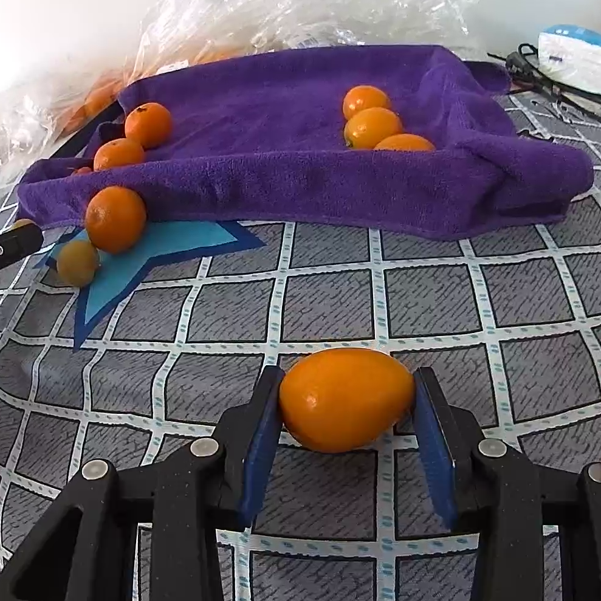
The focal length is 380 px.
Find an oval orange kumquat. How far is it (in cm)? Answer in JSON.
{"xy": [346, 398], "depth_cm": 9.7}
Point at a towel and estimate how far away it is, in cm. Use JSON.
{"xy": [281, 154], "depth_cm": 17.0}
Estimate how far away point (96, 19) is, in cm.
36.4
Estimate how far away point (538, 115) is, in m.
0.252
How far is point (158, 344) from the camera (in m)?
0.148
